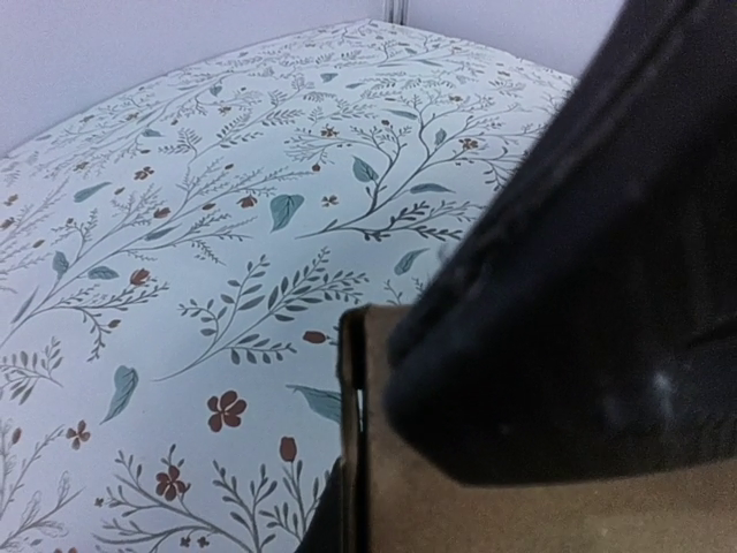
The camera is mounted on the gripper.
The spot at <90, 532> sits 4 inches from the camera.
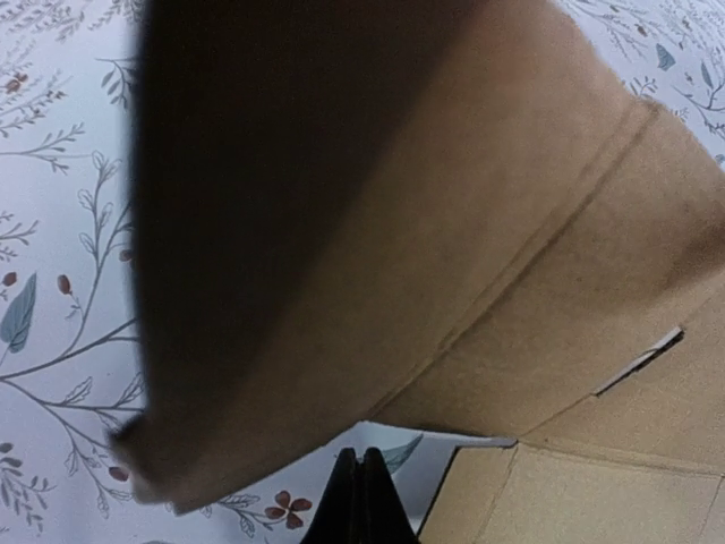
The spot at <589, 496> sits 5 inches from the camera.
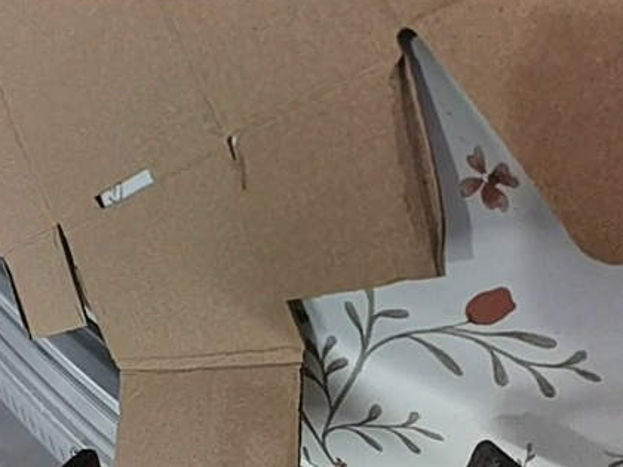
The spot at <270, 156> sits 4 inches from the camera.
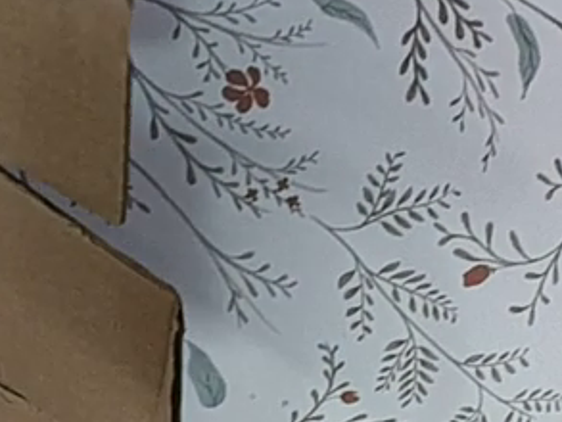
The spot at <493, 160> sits 8 inches from the camera.
